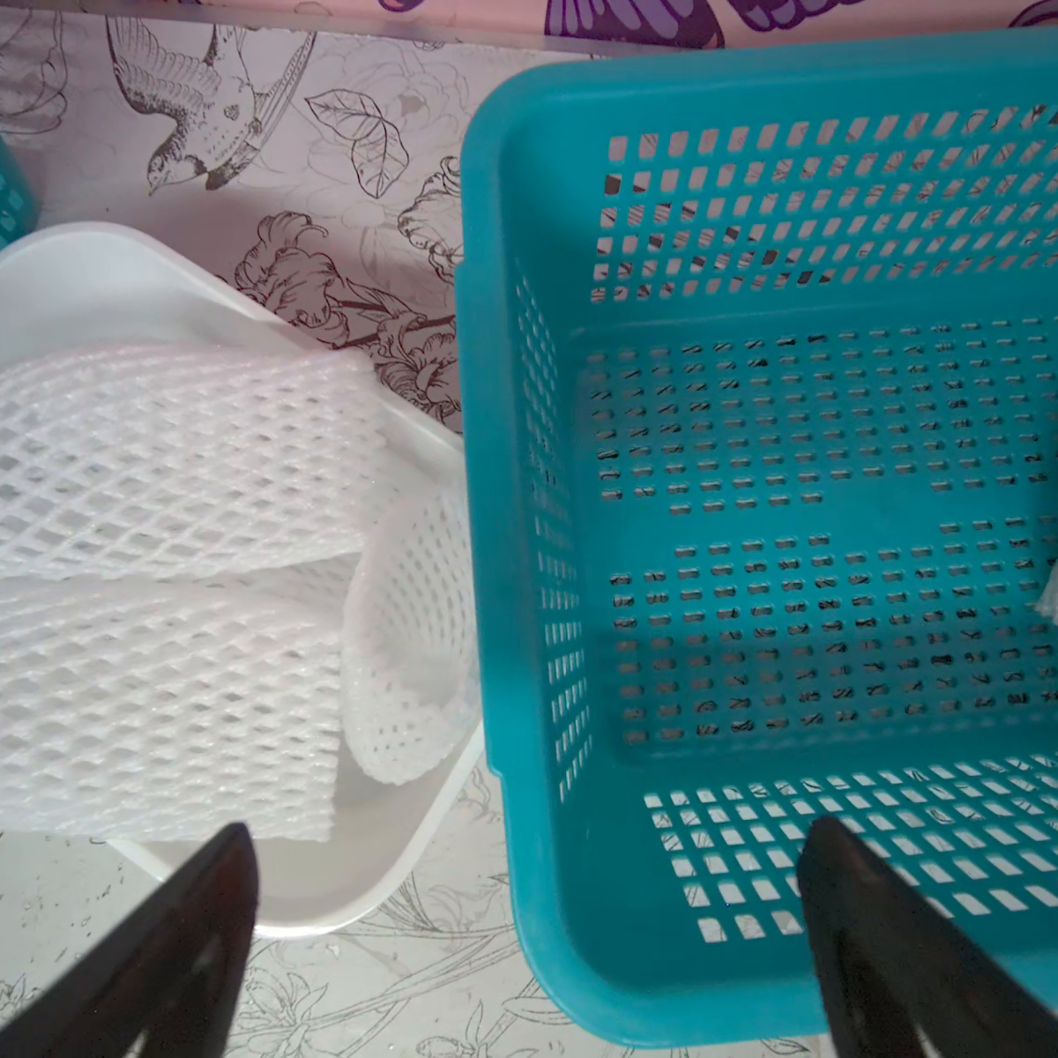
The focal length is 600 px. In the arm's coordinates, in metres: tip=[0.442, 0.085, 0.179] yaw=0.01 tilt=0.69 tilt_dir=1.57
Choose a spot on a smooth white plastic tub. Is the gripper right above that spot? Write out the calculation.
Smooth white plastic tub: at (85, 284)
Where the gripper would land: (528, 784)
Offset right in the image ≈ -0.177 m
Offset up in the image ≈ 0.166 m
Image right, in the arm's axes = (cos(yaw), sin(yaw)) = (cos(0.01), sin(0.01)) = (1.000, 0.010)
Image up, in the arm's axes = (-sin(yaw), cos(yaw)) = (-0.010, 1.000)
Move = offset right * image right + offset up * image up = -0.177 * (1.000, 0.010) + 0.166 * (-0.010, 1.000) = (-0.179, 0.164) m
New position = tip + move = (0.442, 0.085) + (-0.179, 0.164) = (0.263, 0.249) m
Distance to move = sqrt((-0.179)^2 + 0.164^2) = 0.243 m
Lined up (within 0.02 m)? 0.243 >= 0.02, so no
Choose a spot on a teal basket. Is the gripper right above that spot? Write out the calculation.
Teal basket: at (850, 284)
Where the gripper would land: (528, 784)
Offset right in the image ≈ 0.149 m
Offset up in the image ≈ 0.190 m
Image right, in the arm's axes = (cos(yaw), sin(yaw)) = (cos(0.01), sin(0.01)) = (1.000, 0.010)
Image up, in the arm's axes = (-sin(yaw), cos(yaw)) = (-0.010, 1.000)
Move = offset right * image right + offset up * image up = 0.149 * (1.000, 0.010) + 0.190 * (-0.010, 1.000) = (0.147, 0.191) m
New position = tip + move = (0.442, 0.085) + (0.147, 0.191) = (0.589, 0.276) m
Distance to move = sqrt(0.147^2 + 0.191^2) = 0.241 m
Lined up (within 0.02 m)? 0.241 >= 0.02, so no
